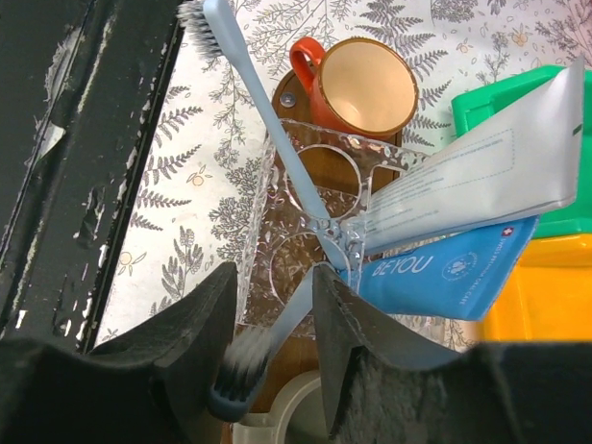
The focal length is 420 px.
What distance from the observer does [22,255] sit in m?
0.253

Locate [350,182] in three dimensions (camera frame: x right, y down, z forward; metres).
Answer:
(0.027, -0.020, 0.211)

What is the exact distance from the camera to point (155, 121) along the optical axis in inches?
11.68

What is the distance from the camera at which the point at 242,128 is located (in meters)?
0.313

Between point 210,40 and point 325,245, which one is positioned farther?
point 325,245

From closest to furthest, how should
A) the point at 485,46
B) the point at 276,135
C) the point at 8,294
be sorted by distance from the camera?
the point at 276,135 → the point at 8,294 → the point at 485,46

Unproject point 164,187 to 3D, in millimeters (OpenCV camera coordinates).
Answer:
(-92, -24, 288)

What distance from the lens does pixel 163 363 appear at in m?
0.062

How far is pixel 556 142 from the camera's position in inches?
5.06

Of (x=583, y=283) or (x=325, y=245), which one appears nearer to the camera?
(x=325, y=245)

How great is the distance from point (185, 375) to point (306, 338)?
195mm

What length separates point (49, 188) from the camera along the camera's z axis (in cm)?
26.6

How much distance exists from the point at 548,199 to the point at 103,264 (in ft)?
0.810

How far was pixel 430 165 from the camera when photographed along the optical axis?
183mm

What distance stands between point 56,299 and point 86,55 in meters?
0.175

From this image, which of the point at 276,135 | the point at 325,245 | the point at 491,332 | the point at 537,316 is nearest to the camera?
the point at 276,135

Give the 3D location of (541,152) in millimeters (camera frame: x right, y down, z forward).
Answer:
(76, -22, 133)

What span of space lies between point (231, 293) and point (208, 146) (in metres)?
0.191

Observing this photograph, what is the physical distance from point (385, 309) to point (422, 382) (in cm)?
15.0

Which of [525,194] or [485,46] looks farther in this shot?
[485,46]

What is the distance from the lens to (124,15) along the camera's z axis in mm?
308

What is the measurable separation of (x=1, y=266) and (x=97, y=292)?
0.060m

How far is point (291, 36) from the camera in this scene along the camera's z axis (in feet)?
1.125
